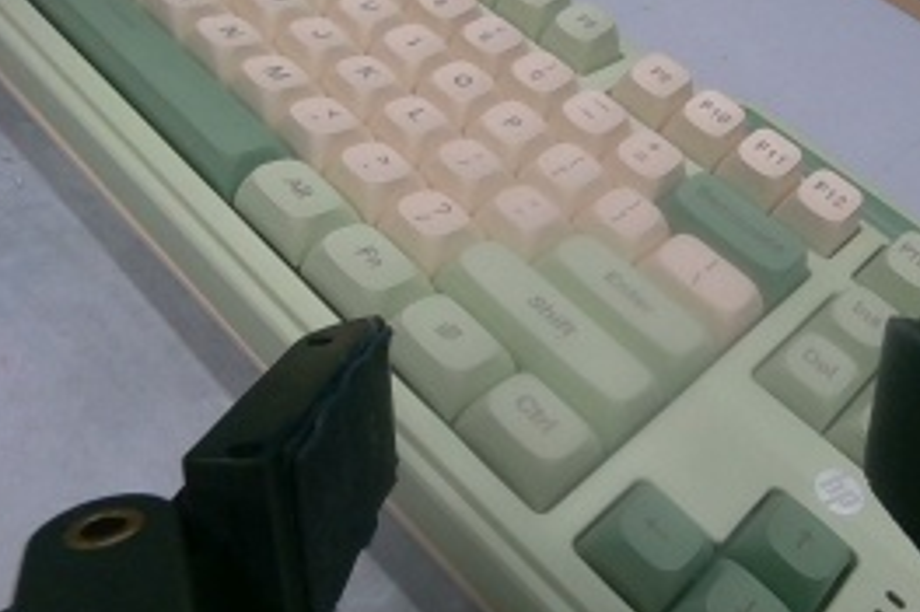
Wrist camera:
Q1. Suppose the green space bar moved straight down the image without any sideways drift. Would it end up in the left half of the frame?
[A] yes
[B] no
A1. [A] yes

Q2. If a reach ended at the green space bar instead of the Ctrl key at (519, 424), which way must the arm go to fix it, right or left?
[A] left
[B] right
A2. [B] right

